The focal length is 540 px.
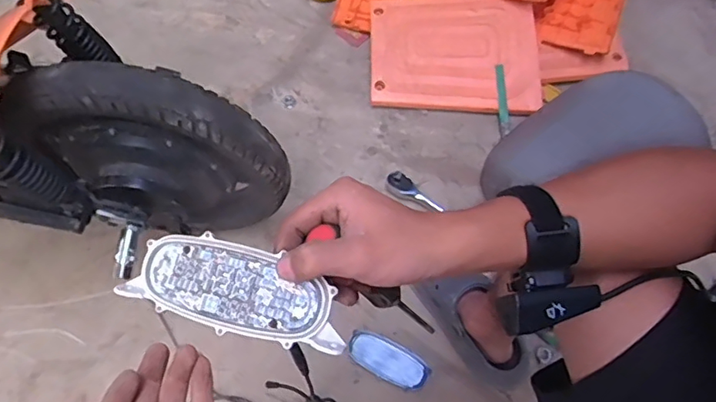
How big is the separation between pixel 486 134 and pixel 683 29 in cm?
63.2

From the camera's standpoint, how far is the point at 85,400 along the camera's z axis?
80.2cm

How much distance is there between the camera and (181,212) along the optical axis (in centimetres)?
74.0

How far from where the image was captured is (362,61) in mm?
1108

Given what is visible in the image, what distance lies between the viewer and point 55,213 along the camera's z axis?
26.66 inches

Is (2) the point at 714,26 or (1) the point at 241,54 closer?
(1) the point at 241,54

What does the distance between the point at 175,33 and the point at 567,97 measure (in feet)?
2.605

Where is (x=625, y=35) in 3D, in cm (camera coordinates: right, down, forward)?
(61.5, -38.1, 123.4)

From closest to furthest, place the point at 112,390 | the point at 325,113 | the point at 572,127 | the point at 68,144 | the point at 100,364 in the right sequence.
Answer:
the point at 112,390 < the point at 68,144 < the point at 100,364 < the point at 572,127 < the point at 325,113

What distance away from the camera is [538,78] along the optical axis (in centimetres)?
107.8

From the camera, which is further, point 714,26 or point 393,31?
point 714,26

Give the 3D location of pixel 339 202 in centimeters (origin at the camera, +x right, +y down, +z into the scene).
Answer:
(-1.2, 0.1, 34.6)

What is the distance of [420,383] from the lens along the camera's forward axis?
812 millimetres

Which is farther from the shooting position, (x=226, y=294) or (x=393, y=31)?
(x=393, y=31)

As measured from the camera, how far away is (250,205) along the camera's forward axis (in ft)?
2.701

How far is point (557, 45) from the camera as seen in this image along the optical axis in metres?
1.095

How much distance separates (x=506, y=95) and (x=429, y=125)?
17.3cm

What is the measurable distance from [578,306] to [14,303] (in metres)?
0.872

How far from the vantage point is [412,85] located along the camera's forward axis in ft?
3.481

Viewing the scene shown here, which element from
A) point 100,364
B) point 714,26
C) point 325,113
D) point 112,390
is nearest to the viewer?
point 112,390

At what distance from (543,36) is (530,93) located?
13.2 cm

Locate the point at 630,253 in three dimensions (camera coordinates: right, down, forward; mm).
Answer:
(194, 37, 382)

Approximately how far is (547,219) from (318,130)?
71.6 centimetres
